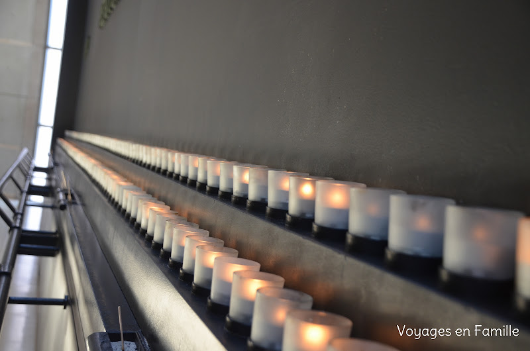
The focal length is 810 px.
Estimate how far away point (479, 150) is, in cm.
77.6
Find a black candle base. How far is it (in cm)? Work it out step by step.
Pixel: (474, 285)
Edge pixels: (440, 280), (511, 291)
Apparent size = sqrt((511 - 440)**2 + (291 - 280)**2) = 72 px
Actual size ~ 5.8 cm
Distance from the camera = focal length * actual size / apparent size = 810 * 5.8 / 72 = 65.2 cm
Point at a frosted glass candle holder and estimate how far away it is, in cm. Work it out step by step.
Pixel: (480, 242)
Edge pixels: (445, 223), (513, 259)
Apparent size = sqrt((513 - 445)**2 + (259 - 223)**2) = 77 px
Actual size ~ 6.2 cm
Distance from the camera = focal length * actual size / apparent size = 810 * 6.2 / 77 = 65.2 cm
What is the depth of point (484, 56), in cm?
78.1
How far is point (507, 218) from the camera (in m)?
0.640
